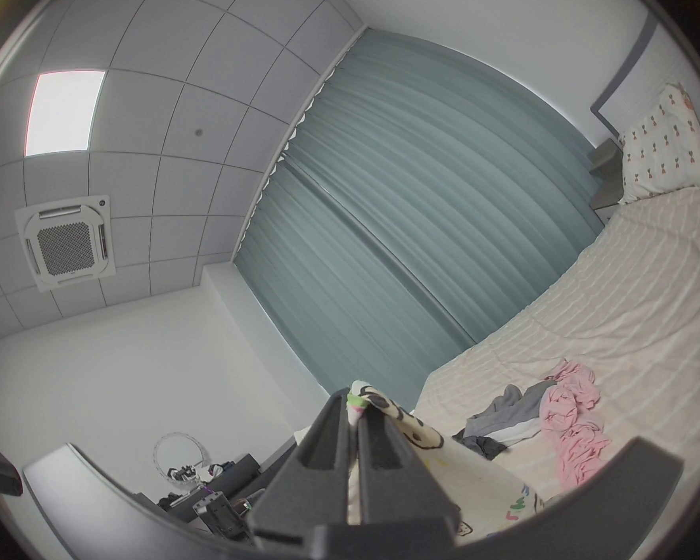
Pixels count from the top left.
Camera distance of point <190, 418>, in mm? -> About 1445 millimeters.
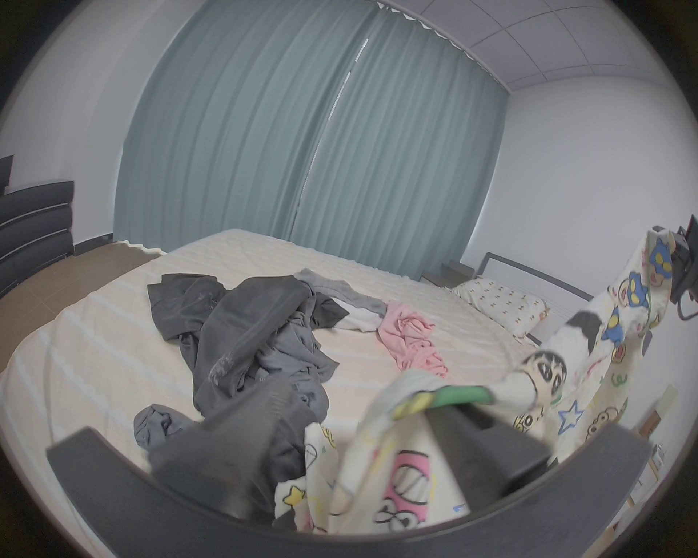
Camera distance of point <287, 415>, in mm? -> About 152 millimeters.
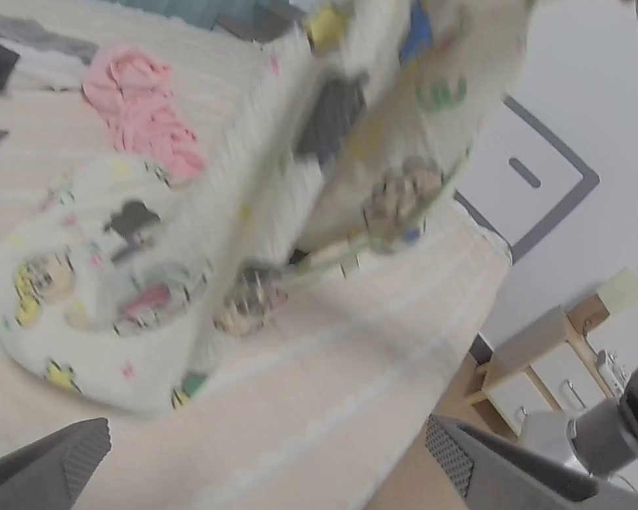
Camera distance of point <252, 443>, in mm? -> About 234 millimeters.
